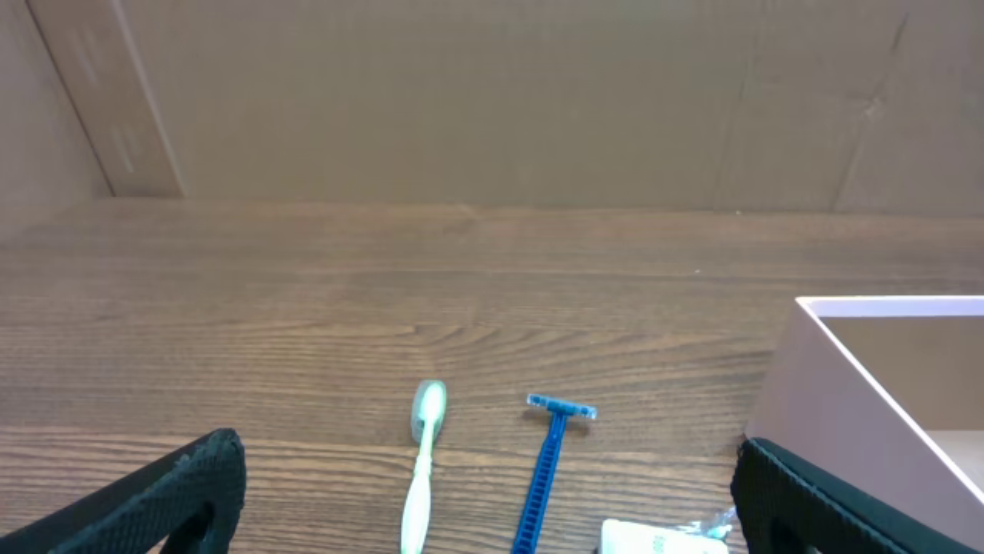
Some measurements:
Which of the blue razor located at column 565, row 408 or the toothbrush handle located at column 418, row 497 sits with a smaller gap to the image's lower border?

the toothbrush handle

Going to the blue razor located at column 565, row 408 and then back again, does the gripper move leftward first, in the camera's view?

no

